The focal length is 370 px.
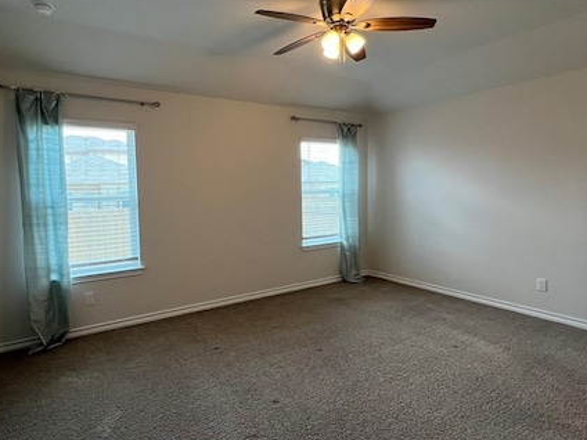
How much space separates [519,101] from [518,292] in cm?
201

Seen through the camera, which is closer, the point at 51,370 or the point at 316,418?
the point at 316,418

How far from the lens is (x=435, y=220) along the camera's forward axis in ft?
16.2

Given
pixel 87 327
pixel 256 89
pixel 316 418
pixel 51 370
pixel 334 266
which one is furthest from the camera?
pixel 334 266

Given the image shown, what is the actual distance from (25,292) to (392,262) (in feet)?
14.6

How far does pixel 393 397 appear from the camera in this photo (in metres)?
2.52

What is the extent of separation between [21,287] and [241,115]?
110 inches

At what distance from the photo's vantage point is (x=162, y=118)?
3772mm

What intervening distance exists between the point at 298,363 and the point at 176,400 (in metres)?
0.97

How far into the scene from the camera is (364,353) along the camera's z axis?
3168mm

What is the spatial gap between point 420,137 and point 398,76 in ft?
2.98

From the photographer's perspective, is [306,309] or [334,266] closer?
[306,309]

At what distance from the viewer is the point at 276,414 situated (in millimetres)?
2307

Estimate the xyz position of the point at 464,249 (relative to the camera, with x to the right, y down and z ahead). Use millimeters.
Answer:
(2024, 349, 4638)

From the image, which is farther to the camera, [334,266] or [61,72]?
[334,266]

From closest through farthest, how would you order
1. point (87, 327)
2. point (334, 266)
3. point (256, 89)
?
point (87, 327) → point (256, 89) → point (334, 266)

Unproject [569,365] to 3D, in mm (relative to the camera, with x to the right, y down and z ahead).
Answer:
(2062, 1093, 2993)

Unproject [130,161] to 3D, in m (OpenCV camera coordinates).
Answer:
(-1.65, -0.59, 3.65)

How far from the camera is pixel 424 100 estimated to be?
4790 mm

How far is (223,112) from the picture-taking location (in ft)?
13.7

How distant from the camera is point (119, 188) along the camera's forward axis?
362cm

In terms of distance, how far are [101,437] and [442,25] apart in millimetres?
3746

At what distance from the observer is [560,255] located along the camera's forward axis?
12.7ft
